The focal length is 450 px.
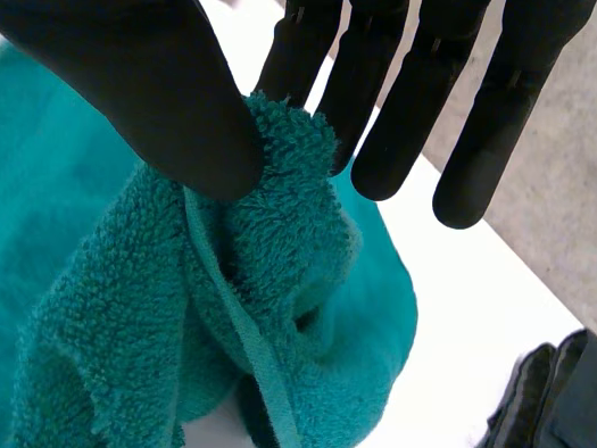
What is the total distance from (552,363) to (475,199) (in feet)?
1.123

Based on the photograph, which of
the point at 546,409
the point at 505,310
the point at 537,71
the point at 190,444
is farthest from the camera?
the point at 505,310

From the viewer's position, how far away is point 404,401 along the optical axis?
13.24 inches

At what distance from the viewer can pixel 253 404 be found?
26.1 cm

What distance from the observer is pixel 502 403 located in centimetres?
39.9

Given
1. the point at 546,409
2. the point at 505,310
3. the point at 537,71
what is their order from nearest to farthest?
1. the point at 537,71
2. the point at 546,409
3. the point at 505,310

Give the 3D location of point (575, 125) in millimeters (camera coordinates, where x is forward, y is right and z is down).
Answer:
(581, 375, -133)

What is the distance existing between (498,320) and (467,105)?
33.2cm

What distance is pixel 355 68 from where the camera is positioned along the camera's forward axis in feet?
0.430

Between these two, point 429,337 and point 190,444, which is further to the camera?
point 429,337

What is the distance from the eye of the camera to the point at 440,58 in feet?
0.408

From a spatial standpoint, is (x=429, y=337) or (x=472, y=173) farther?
(x=429, y=337)

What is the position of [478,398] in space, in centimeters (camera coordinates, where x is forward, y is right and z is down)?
(38.4, 15.6, 15.2)

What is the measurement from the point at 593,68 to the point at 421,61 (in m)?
0.572

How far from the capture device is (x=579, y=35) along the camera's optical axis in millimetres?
553

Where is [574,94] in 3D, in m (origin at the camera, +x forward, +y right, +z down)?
(0.573, 0.369, -0.172)

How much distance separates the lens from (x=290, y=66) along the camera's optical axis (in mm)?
130

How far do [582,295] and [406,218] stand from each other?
322mm

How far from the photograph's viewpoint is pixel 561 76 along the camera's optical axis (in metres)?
0.578

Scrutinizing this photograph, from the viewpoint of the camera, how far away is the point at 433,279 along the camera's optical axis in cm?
47.2

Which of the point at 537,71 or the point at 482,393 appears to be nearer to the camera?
the point at 537,71

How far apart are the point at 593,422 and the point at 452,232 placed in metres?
0.297

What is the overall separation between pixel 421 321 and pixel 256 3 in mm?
536
